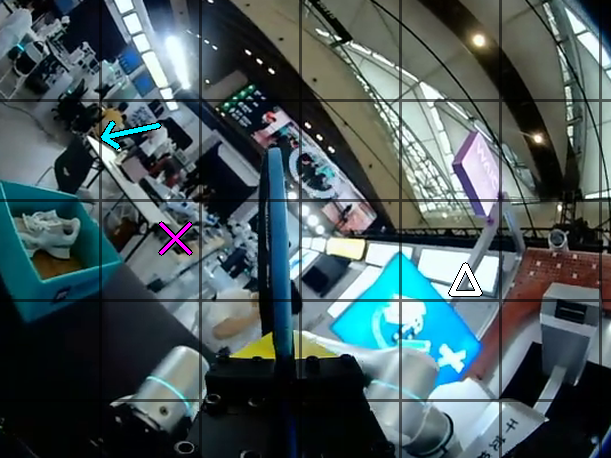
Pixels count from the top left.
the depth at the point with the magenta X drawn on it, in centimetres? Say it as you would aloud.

two hundred thirty-seven centimetres

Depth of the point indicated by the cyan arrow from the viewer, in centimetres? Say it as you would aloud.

three hundred four centimetres

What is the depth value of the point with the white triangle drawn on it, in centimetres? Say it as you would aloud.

one hundred seventy-four centimetres

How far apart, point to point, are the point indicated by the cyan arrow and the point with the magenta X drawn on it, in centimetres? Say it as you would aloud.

two hundred ninety-eight centimetres

